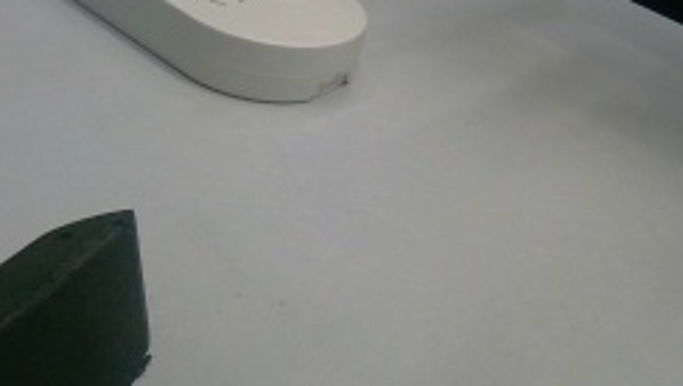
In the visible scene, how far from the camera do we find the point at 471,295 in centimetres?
21.4

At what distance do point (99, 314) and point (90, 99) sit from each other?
0.195 metres

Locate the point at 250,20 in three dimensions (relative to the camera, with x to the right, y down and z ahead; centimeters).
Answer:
(-4.0, -7.6, 27.1)

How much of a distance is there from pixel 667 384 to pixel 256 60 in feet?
0.665

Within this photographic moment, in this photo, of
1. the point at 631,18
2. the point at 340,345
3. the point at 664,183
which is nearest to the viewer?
the point at 340,345

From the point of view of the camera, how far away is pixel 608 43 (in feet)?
1.477

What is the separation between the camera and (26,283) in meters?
0.071

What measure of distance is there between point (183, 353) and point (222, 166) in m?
0.086

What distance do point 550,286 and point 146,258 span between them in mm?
145

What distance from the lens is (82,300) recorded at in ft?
0.252

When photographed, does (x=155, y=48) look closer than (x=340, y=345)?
No

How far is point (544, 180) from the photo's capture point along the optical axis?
28.2cm

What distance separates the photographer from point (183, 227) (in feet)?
0.684

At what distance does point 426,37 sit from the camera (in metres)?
0.376

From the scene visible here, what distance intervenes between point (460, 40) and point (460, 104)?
0.084 meters

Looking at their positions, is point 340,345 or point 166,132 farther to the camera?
point 166,132

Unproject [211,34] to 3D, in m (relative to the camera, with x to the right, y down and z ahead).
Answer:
(-0.055, -0.067, 0.262)

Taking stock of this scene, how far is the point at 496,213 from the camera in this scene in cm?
25.4

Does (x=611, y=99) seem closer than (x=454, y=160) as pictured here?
No

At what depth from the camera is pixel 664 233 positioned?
0.890 feet

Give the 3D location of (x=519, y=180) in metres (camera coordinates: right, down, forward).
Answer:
(0.083, -0.006, 0.277)

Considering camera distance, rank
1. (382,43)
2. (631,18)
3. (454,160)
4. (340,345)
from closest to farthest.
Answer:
(340,345) → (454,160) → (382,43) → (631,18)

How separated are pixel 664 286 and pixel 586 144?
10.2cm
